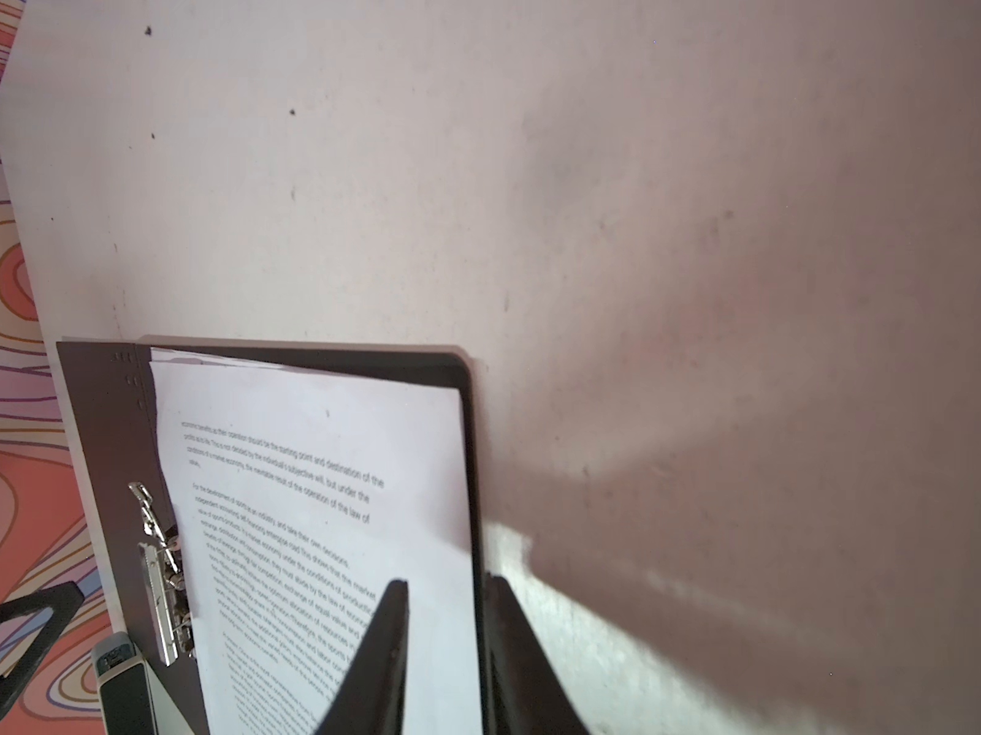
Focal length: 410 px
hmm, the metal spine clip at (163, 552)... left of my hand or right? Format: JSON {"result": "left"}
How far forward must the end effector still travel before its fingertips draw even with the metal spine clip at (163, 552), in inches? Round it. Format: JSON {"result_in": 4}
